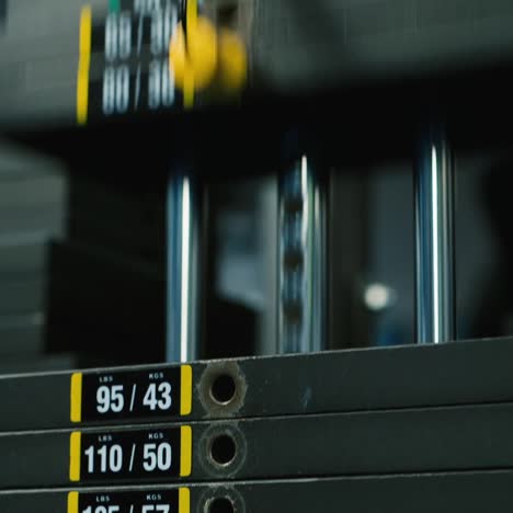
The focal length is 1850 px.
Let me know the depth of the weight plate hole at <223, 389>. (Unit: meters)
0.758 meters
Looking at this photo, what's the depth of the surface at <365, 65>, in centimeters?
76.2 centimeters
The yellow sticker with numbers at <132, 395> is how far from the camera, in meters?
0.771 meters
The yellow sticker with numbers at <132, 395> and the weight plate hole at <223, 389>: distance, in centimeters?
4.0 centimeters
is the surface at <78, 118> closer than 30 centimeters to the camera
no
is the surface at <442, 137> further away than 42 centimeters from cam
yes
